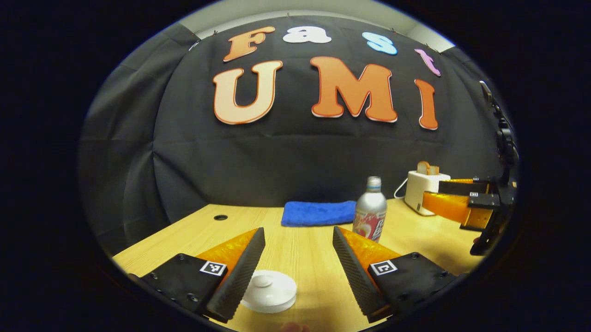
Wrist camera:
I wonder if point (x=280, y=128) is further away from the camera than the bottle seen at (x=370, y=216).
yes
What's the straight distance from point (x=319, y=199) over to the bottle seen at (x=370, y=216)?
roughly 38.2 centimetres
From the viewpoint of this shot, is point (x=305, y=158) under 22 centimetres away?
no
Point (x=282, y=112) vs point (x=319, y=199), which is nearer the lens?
point (x=282, y=112)
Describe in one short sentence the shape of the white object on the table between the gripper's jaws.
It is round and flat like a disc, with a small raised part on top.
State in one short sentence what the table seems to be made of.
The table seems to be made of light-coloured wood or a wood-look laminate.
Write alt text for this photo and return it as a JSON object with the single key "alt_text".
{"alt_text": "Fisheye view past two gripper jaws of a table with a bottle, a blue cloth, a white toaster and a round white object, in front of a black curtain with letters reading Fast UMI."}
